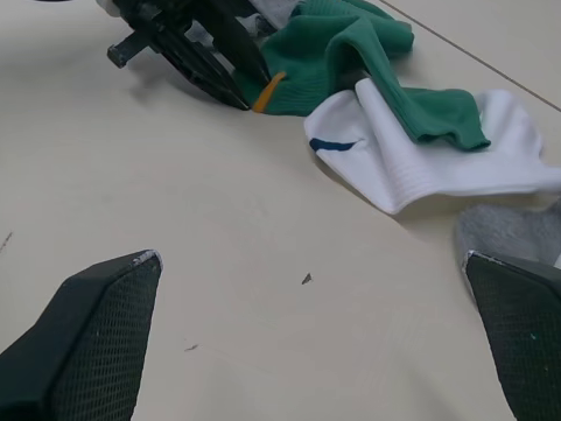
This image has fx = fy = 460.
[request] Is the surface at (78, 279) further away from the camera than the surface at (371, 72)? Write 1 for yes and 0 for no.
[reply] 0
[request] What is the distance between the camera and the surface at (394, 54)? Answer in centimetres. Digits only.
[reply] 33.3
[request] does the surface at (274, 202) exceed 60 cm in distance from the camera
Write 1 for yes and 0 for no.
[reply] 0
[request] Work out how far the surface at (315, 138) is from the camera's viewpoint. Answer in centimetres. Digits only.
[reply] 27.6
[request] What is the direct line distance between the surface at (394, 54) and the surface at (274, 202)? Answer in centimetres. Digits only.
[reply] 16.3
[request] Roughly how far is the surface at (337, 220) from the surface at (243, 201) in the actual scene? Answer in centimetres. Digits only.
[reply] 5.2
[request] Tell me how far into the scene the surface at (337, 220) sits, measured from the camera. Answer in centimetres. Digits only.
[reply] 24.0
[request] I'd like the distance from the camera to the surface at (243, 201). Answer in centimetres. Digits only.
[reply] 24.7
